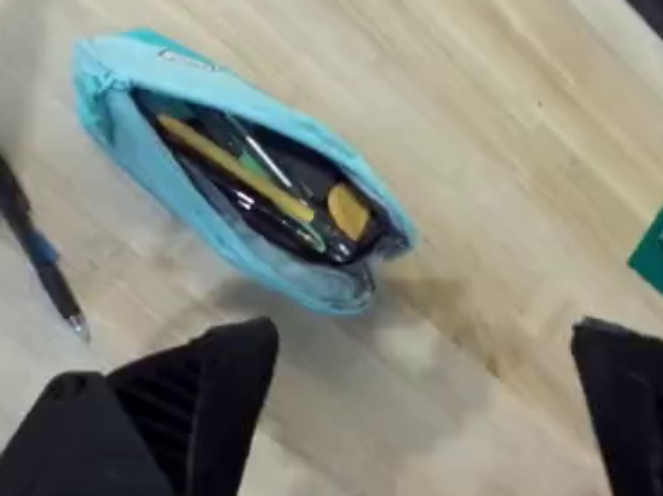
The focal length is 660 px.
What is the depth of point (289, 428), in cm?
46.4
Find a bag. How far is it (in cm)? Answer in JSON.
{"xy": [140, 76], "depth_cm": 34.8}
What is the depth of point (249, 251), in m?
0.37
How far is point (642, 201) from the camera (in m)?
0.55
